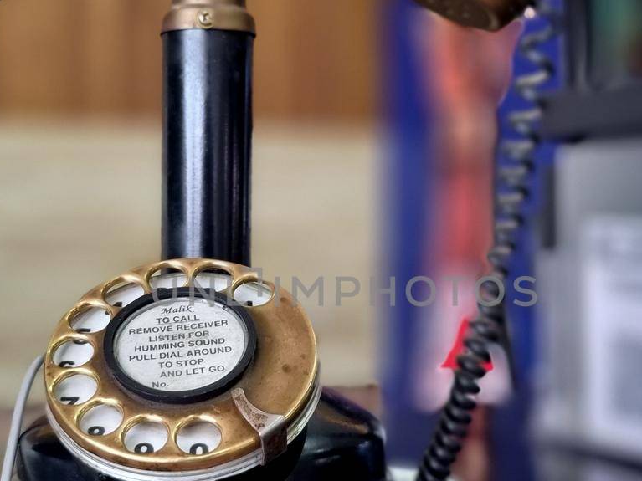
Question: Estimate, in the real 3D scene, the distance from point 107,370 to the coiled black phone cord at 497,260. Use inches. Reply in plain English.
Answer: The distance separating point 107,370 and the coiled black phone cord at 497,260 is roughly 6.1 in.

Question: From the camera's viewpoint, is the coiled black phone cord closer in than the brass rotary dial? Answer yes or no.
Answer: No.

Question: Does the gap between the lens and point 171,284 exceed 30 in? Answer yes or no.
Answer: No.

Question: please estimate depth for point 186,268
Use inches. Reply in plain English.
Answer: The depth at point 186,268 is 20.1 in.

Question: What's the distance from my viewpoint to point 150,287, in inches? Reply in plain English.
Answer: The estimated depth of point 150,287 from the camera is 20.2 in.

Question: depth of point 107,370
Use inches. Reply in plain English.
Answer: The depth at point 107,370 is 19.4 in.

